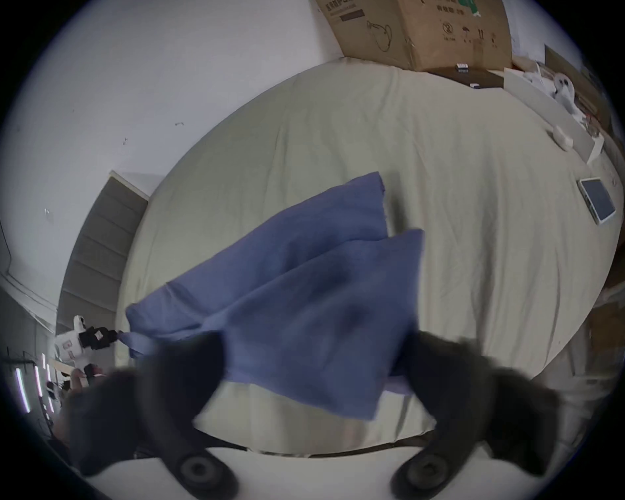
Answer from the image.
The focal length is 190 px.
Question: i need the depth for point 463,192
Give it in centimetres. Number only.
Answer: 14.8

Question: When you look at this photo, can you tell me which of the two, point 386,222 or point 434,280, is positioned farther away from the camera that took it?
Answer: point 386,222

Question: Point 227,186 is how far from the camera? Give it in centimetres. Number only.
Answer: 34.4

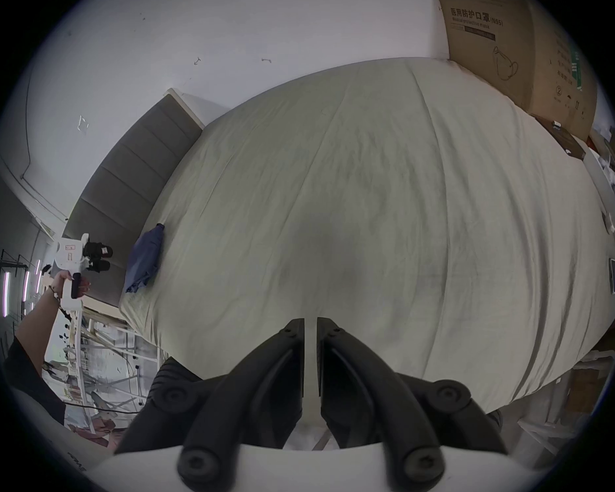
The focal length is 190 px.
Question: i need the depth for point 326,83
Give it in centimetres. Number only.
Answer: 52.6

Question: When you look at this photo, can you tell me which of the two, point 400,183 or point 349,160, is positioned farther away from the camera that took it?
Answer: point 349,160

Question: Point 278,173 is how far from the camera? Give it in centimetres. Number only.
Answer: 35.5

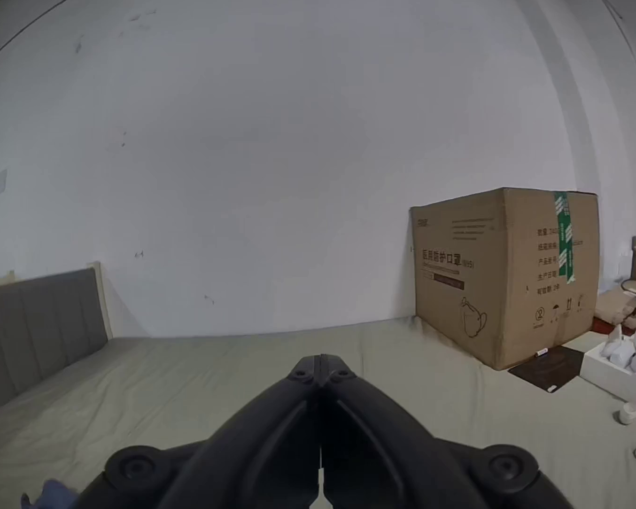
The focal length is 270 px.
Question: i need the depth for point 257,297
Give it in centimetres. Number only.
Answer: 112.7

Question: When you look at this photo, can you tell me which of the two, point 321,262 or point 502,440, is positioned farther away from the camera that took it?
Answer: point 321,262

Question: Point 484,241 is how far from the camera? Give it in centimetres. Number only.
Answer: 66.4

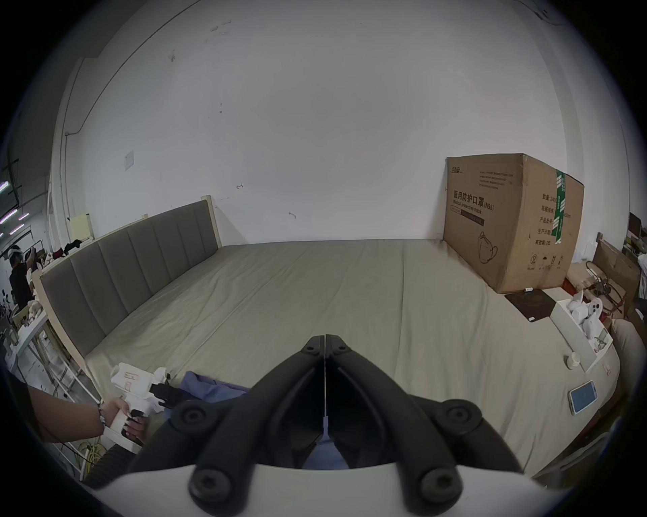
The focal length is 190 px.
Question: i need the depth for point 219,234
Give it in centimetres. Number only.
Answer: 126.8

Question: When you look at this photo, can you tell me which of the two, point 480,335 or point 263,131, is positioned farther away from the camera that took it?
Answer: point 263,131

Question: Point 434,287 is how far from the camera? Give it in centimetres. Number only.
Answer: 60.0

